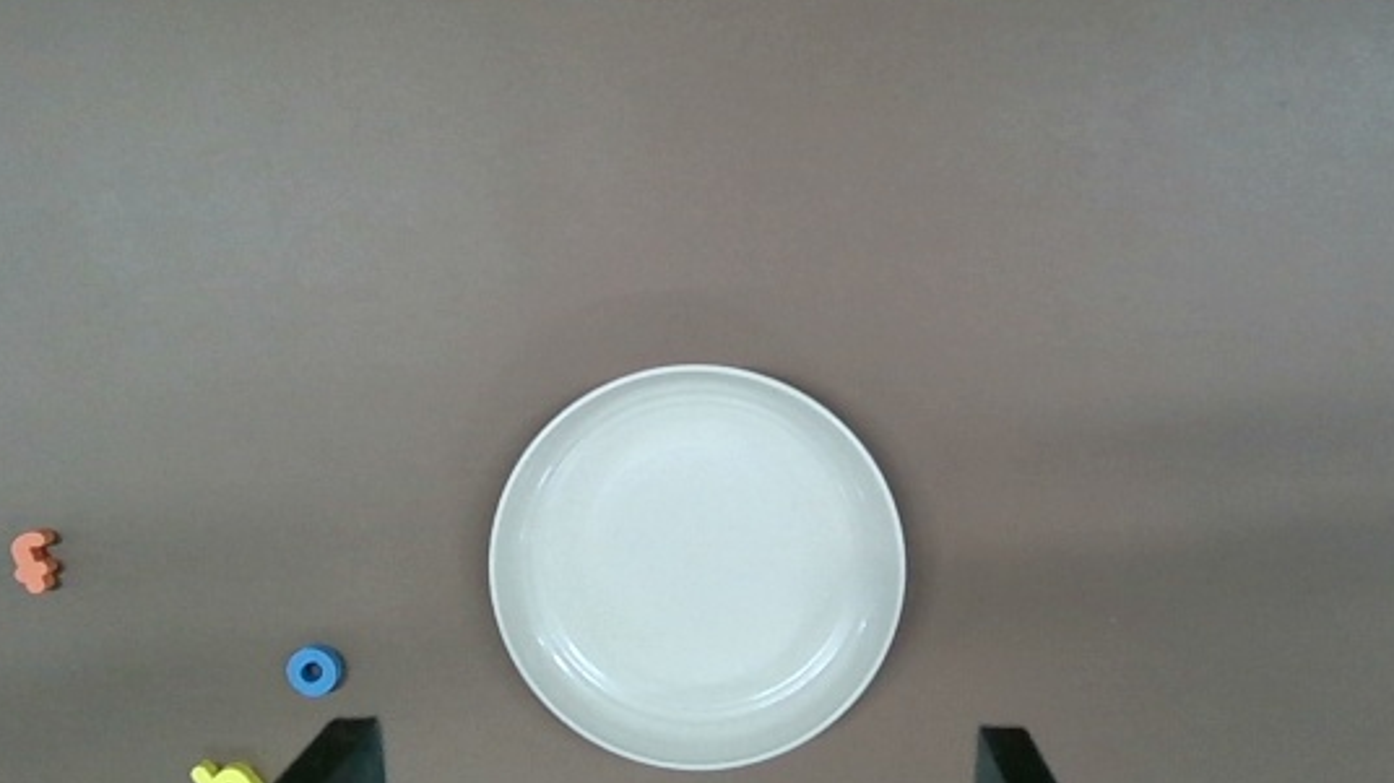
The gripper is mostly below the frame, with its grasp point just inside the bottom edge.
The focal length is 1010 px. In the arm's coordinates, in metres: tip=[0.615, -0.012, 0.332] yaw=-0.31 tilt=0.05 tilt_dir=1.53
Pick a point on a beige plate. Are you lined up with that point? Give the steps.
Beige plate: at (698, 565)
Spot straight below the gripper: (735, 455)
Error right in the image ≈ -0.019 m
Error up in the image ≈ -0.054 m
Image right, in the arm's axes = (cos(yaw), sin(yaw)) = (cos(-0.31), sin(-0.31)) = (0.952, -0.305)
Image up, in the arm's axes = (-sin(yaw), cos(yaw)) = (0.305, 0.952)
Move = error right × image right + error up × image up = -0.019 × (0.952, -0.305) + (-0.054) × (0.305, 0.952) = (-0.035, -0.046) m
Target = tip + move = (0.615, -0.012) + (-0.035, -0.046) = (0.580, -0.058) m
Length of the move = √((-0.035)² + (-0.046)²) = 0.058 m
Lined up (within 0.02 m)? 0.058 ≥ 0.02, so no
